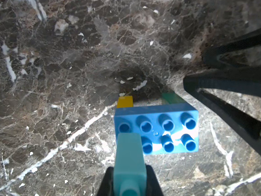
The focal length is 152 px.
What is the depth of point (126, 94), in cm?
17.1
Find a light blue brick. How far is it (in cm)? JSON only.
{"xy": [168, 119], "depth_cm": 11.0}
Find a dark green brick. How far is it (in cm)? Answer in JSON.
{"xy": [170, 98], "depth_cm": 14.7}
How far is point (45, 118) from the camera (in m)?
0.178
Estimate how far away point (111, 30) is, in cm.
16.1
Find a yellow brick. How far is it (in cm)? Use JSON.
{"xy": [124, 101], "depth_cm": 15.4}
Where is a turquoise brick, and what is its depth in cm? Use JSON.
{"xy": [128, 154], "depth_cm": 8.3}
